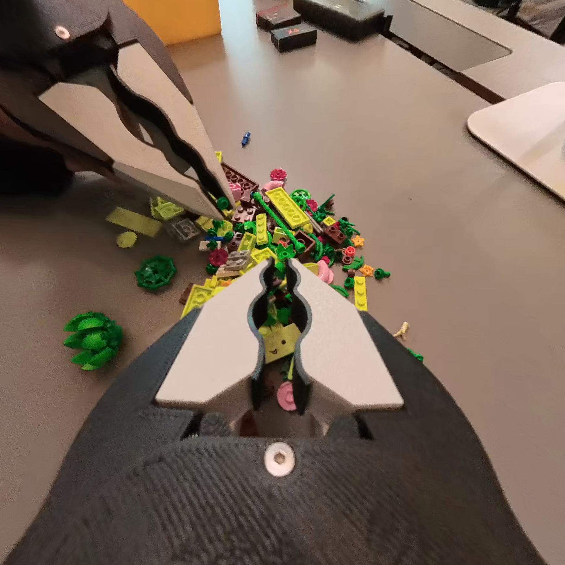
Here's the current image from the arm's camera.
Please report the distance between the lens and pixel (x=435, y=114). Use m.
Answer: 0.276
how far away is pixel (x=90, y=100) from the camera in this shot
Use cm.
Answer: 13.3
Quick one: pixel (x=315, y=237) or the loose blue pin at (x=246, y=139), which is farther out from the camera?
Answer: loose blue pin at (x=246, y=139)
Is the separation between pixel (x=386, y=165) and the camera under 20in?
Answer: Yes.
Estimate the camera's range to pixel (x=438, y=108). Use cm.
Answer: 28.0
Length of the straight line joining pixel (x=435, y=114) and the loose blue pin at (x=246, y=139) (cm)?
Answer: 20.6
